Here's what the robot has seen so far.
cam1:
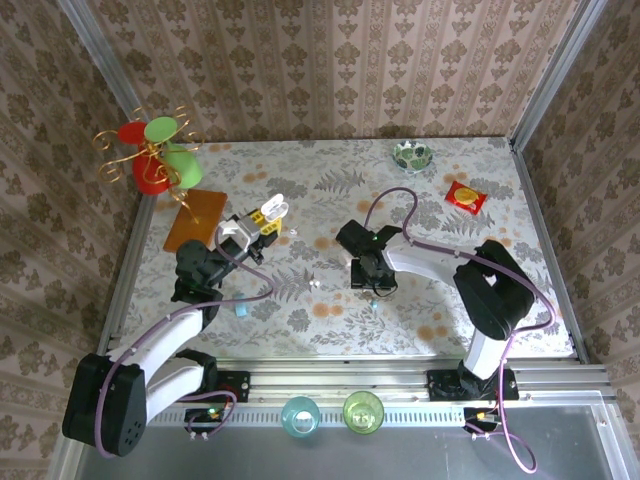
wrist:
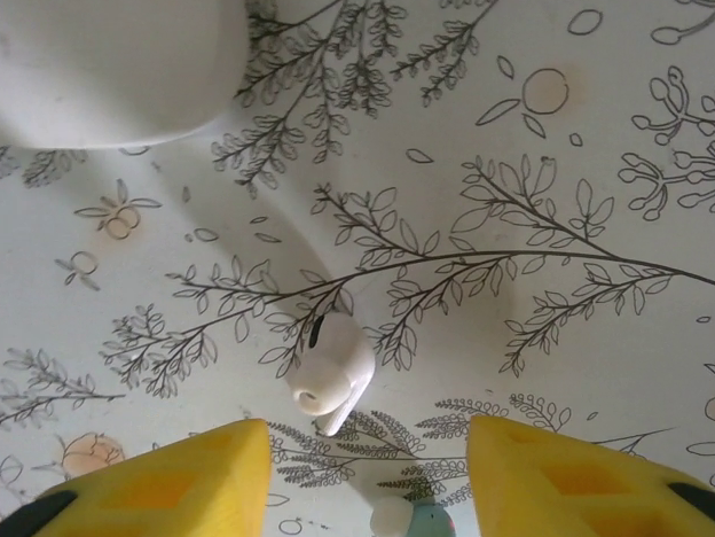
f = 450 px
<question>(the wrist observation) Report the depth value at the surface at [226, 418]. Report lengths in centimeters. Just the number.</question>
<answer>11.7</answer>
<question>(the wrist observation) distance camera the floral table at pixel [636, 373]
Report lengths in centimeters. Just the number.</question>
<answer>10.7</answer>
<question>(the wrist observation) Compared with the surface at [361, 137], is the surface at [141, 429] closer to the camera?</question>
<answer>No.</answer>
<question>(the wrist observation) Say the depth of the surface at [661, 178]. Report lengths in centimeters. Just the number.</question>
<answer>9.2</answer>
